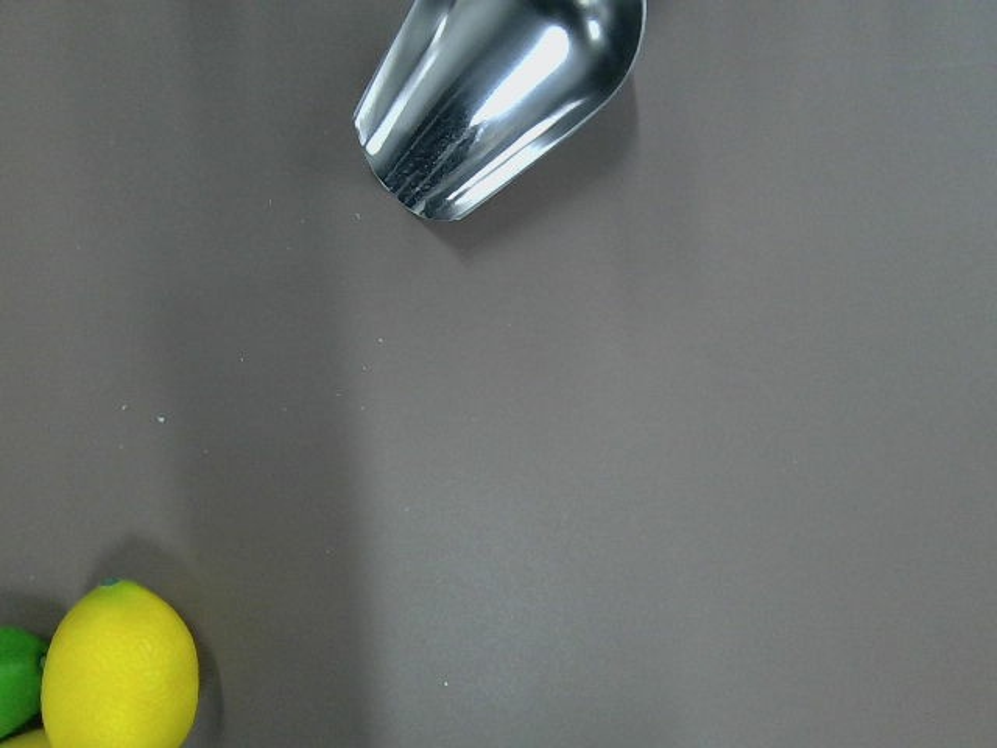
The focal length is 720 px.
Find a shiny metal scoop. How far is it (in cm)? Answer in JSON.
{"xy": [483, 84], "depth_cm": 32.8}
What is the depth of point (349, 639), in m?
0.37
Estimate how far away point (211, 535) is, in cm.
36.8
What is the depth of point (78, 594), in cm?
37.0
